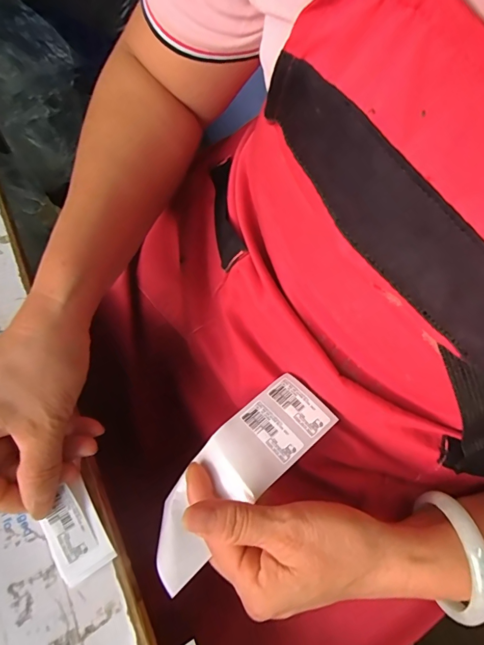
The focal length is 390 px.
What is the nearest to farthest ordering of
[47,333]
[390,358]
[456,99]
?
[456,99] < [47,333] < [390,358]

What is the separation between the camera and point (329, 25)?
0.505ft

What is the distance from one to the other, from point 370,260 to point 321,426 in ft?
0.407

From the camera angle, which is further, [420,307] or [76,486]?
[76,486]

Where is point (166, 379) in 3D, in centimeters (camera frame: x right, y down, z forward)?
(-7.5, 5.7, 38.8)

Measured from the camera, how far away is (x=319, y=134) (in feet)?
0.598

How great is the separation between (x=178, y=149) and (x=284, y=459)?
247 mm

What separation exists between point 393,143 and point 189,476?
222 mm

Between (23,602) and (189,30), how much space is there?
362mm

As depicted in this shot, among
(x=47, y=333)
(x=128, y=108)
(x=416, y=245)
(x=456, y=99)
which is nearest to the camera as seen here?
(x=456, y=99)

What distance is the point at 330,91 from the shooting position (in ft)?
0.551

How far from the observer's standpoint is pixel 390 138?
0.162 m

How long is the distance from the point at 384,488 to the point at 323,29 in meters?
0.283

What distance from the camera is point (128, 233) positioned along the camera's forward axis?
28.5cm

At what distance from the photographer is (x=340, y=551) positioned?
0.210 metres

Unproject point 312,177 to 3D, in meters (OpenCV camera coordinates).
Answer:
(0.036, -0.075, 0.200)

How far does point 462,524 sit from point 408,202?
18.7 cm

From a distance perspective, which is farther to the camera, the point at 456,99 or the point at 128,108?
the point at 128,108

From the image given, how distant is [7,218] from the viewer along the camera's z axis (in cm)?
36.4

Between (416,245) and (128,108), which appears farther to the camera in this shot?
(128,108)

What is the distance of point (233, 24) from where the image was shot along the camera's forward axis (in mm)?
234

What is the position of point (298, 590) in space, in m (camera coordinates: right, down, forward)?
(0.030, 0.141, 0.206)

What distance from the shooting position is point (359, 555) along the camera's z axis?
0.211 meters
